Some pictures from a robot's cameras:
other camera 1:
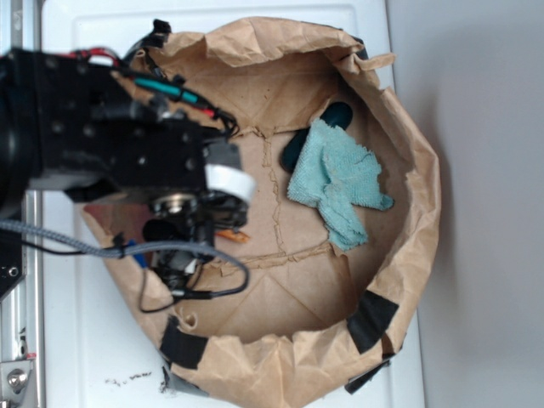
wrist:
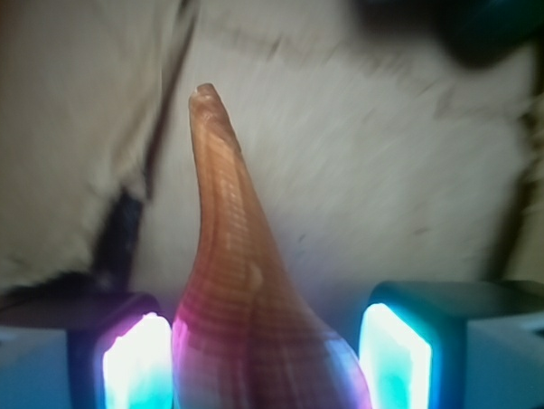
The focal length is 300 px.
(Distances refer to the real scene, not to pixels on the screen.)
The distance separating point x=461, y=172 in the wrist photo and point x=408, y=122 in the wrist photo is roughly 2.1 cm.
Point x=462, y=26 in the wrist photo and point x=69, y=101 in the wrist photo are 10.9 cm apart.
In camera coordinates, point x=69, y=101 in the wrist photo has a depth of 7.8 cm.
